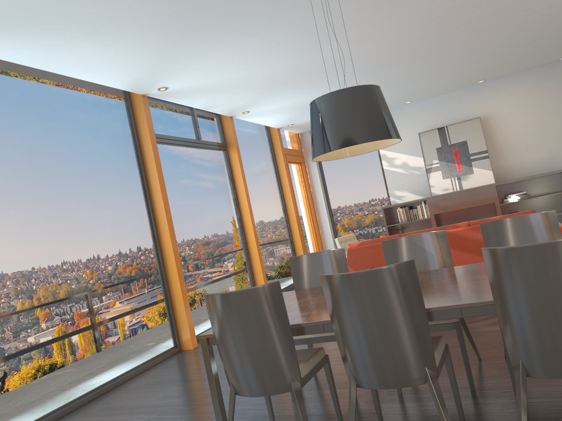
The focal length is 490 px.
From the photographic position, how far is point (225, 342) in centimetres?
258

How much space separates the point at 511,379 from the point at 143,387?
3247mm

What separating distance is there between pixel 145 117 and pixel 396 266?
14.8ft

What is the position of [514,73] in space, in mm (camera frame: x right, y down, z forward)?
(4477, -2544, 9330)

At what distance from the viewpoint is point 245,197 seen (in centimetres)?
793

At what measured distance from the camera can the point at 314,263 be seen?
3975 mm

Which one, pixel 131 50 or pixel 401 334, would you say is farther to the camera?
pixel 131 50

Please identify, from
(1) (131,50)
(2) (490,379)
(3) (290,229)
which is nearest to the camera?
(2) (490,379)

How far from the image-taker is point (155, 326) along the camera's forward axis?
5597 mm

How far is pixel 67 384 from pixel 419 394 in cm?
311

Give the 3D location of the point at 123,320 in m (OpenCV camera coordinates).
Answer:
(-1.67, 1.22, 5.16)

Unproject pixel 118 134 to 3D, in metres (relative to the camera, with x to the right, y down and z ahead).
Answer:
(-1.90, -0.84, 5.70)

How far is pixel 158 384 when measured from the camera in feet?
15.1

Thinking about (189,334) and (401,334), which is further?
(189,334)

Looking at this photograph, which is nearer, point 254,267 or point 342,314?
point 342,314

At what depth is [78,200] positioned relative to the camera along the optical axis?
494cm

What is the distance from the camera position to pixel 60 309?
4.47 metres

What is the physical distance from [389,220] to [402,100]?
2.47m

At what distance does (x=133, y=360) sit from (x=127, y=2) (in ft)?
11.6

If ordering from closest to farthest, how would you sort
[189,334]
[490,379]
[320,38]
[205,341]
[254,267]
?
[205,341], [490,379], [320,38], [189,334], [254,267]

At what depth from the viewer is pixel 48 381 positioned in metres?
4.21

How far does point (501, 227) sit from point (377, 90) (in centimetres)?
138

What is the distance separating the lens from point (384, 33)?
560cm
